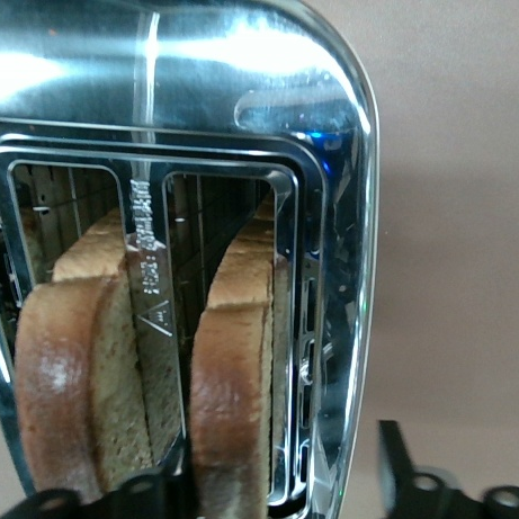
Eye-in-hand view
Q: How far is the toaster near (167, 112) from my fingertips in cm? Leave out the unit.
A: 12.2
